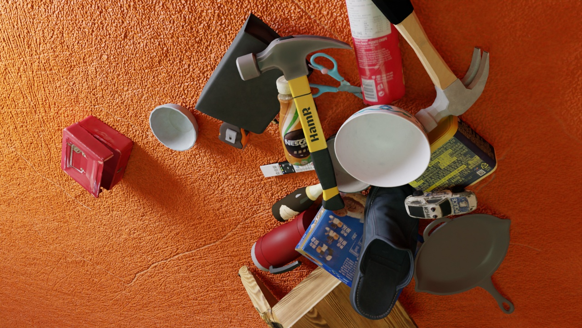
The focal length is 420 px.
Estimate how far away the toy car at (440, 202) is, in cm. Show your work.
Edges: (405, 207), (477, 201)
Actual size across the view ≈ 11.9 cm
Size in pixels = √((477 - 405)² + (207 - 201)²) = 72 px
Distance = focal length × actual size / size in pixels = 420 × 11.9 / 72 = 69.4 cm
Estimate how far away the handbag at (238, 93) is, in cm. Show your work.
Edges: (273, 30), (218, 119)
Actual size across the view ≈ 18.6 cm
Size in pixels = √((273 - 218)² + (119 - 30)²) = 105 px
Distance = focal length × actual size / size in pixels = 420 × 18.6 / 105 = 74.4 cm
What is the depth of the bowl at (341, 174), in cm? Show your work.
Edges: (327, 140), (362, 191)
Actual size across the view ≈ 11.2 cm
Size in pixels = √((362 - 327)² + (191 - 140)²) = 62 px
Distance = focal length × actual size / size in pixels = 420 × 11.2 / 62 = 75.9 cm
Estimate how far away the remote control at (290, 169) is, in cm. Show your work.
Edges: (261, 171), (312, 164)
Actual size across the view ≈ 10.5 cm
Size in pixels = √((312 - 261)² + (171 - 164)²) = 51 px
Distance = focal length × actual size / size in pixels = 420 × 10.5 / 51 = 86.5 cm
